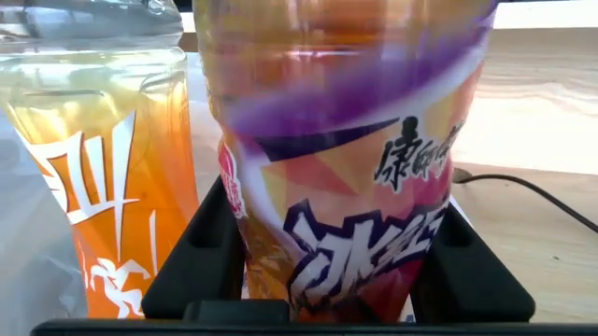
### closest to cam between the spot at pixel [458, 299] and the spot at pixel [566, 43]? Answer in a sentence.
For the spot at pixel [458, 299] versus the spot at pixel [566, 43], closer to the camera is the spot at pixel [458, 299].

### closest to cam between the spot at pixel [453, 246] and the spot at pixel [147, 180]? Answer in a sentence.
For the spot at pixel [453, 246] versus the spot at pixel [147, 180], closer to the camera is the spot at pixel [453, 246].

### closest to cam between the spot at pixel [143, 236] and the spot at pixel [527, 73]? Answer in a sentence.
For the spot at pixel [143, 236] versus the spot at pixel [527, 73], closer to the camera is the spot at pixel [143, 236].

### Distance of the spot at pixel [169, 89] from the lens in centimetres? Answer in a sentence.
The camera depth at the spot at pixel [169, 89] is 10.8cm.

